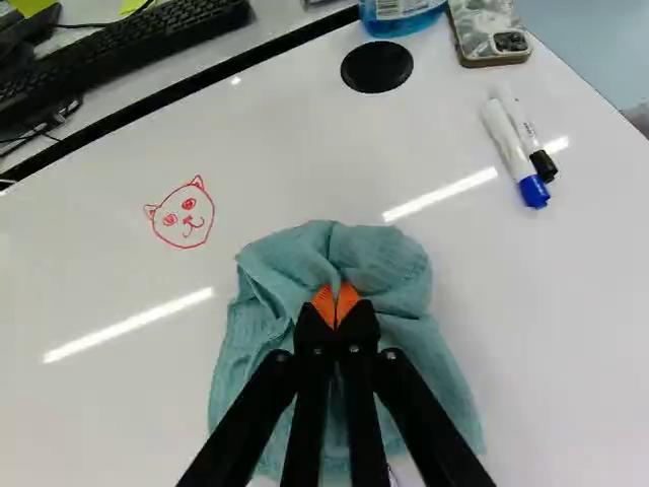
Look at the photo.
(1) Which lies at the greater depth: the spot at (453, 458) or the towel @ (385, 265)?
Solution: The towel @ (385, 265).
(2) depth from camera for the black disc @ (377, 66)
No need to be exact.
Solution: 30 centimeters.
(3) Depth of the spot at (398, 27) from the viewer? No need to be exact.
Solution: 30 centimeters.
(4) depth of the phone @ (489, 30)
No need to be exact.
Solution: 28 centimeters.
